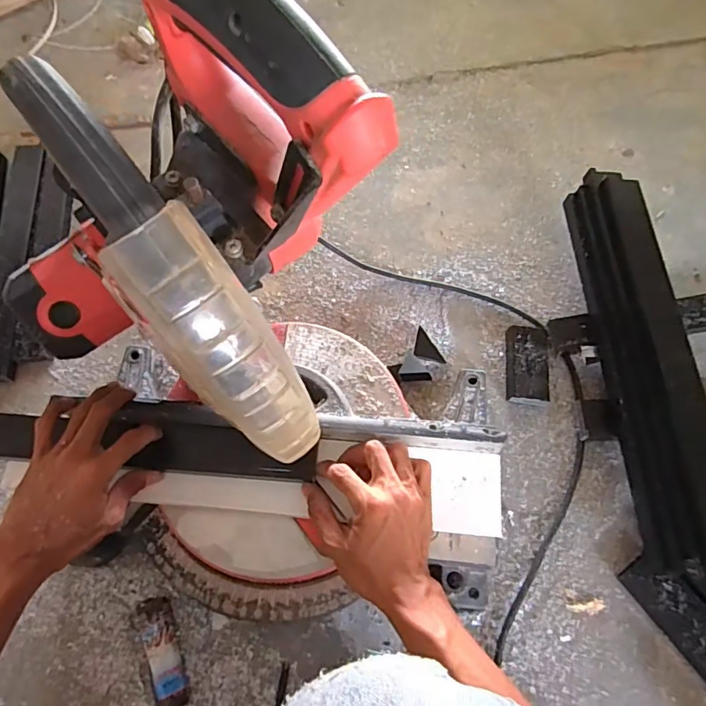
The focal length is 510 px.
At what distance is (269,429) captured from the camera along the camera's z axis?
24.5 centimetres

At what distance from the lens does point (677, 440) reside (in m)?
0.503

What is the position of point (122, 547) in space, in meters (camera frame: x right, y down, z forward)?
(-0.251, 0.212, 0.550)

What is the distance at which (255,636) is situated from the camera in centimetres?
51.8

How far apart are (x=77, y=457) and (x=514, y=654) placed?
0.451 metres

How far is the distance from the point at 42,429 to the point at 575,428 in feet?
1.795

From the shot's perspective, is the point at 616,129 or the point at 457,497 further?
the point at 616,129

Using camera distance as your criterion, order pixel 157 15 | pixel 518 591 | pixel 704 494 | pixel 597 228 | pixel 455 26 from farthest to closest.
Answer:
1. pixel 455 26
2. pixel 597 228
3. pixel 518 591
4. pixel 704 494
5. pixel 157 15

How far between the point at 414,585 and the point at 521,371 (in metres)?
0.290

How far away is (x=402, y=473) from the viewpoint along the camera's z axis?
450mm

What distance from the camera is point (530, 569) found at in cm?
53.1

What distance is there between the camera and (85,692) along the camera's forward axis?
0.501 metres

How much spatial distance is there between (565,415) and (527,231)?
0.853 feet

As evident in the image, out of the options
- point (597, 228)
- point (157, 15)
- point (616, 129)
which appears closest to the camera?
point (157, 15)

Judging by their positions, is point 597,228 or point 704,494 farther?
point 597,228

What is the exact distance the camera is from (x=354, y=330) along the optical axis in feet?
2.134

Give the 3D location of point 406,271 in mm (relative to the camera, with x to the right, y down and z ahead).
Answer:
(71, -108, 681)

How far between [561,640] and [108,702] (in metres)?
0.453

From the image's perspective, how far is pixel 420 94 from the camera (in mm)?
801

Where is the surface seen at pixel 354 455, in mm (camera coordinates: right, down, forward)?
(1, 97, 477)

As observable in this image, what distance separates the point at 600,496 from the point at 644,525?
51mm

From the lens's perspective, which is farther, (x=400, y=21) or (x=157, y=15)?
(x=400, y=21)

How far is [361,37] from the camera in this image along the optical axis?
85.4 cm
